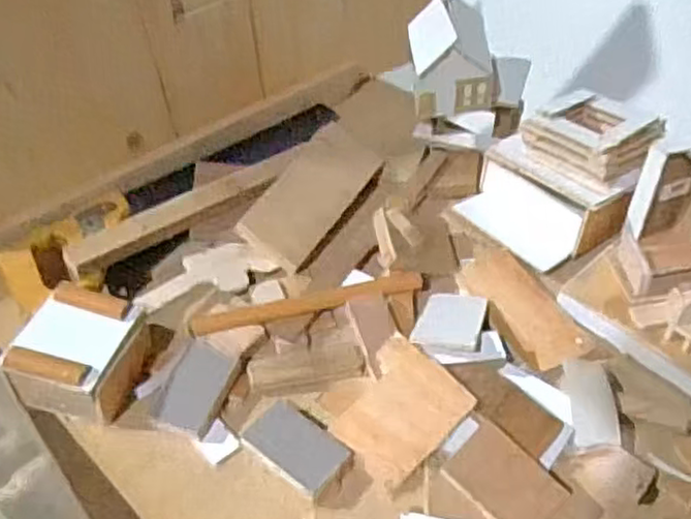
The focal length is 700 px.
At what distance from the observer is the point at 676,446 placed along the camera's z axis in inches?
20.84

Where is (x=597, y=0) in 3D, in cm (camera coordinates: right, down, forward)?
(37.4, -38.4, 104.8)

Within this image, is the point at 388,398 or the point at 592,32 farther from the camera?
the point at 592,32

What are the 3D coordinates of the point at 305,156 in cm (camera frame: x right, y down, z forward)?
(-4.0, -10.2, 69.3)

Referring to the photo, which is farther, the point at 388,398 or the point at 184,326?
the point at 184,326

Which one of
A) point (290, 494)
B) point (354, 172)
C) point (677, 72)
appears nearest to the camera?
point (290, 494)

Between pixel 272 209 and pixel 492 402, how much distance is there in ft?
0.911

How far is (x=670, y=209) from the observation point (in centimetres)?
65.4

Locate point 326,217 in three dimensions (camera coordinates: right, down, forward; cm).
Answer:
(-1.8, -4.0, 67.3)

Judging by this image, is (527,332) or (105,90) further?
(105,90)

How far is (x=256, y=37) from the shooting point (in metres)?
0.773

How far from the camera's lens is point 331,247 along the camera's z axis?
662 mm

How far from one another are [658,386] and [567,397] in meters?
0.084

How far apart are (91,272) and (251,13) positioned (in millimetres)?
337

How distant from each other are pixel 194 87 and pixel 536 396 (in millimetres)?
467

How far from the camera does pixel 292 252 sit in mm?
658

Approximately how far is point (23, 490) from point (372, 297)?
1.055m

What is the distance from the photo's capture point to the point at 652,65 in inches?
40.90

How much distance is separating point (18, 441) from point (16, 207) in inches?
36.82

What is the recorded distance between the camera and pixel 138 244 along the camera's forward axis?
2.083 feet

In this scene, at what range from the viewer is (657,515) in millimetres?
498

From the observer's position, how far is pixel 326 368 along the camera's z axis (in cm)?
58.3

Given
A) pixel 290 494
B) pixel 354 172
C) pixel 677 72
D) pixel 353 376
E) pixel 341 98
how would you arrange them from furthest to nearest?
pixel 677 72 > pixel 341 98 > pixel 354 172 > pixel 353 376 > pixel 290 494
